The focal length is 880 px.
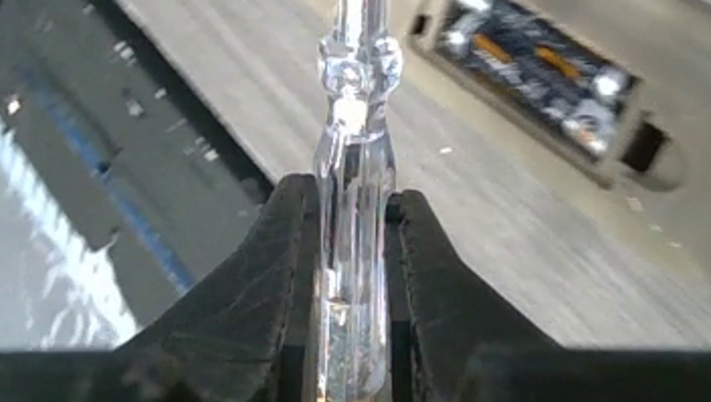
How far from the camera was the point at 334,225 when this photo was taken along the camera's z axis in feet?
0.42

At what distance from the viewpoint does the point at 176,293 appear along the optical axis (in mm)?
337

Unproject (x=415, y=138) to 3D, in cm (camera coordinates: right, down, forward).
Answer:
(1.6, -1.7, 22.8)

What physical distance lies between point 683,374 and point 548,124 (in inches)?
5.63

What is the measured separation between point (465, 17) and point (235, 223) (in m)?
0.14

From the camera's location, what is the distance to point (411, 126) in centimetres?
22.8

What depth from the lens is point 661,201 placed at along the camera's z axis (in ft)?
0.52

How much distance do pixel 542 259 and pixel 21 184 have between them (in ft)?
0.95

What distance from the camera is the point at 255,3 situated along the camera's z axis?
0.26m

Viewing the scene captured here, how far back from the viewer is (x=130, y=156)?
34.1cm

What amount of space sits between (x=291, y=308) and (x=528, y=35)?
3.91 inches

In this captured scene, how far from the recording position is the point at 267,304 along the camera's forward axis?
9.2 centimetres

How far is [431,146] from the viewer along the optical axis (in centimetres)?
22.5

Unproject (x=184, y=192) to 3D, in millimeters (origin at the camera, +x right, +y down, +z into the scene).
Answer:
(-62, -4, 319)

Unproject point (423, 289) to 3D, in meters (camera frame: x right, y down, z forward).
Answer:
(0.007, 0.009, 0.095)

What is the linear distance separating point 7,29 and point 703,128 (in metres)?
0.33

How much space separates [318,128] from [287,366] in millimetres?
174

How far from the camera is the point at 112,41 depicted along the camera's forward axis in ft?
1.07
